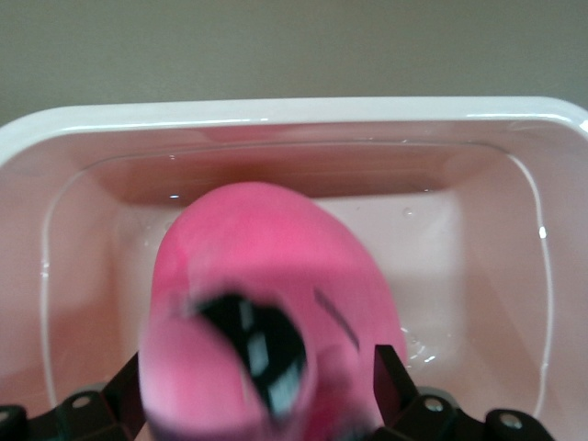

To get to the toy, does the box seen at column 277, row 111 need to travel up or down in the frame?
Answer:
down
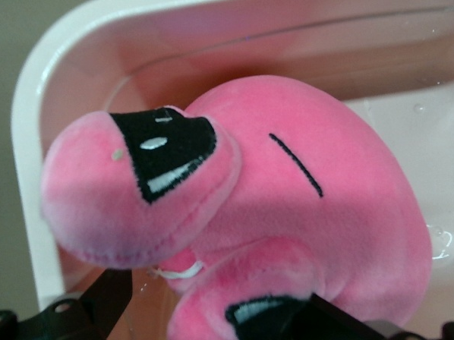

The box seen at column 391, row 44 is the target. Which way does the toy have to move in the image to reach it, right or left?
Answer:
right
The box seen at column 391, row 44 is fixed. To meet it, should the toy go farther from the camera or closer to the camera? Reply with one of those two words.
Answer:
farther
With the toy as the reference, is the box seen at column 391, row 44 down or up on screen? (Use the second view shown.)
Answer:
up
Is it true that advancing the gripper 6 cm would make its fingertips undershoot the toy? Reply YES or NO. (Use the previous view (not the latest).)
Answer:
NO
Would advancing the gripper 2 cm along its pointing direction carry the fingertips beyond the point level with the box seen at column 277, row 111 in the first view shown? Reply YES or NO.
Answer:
YES
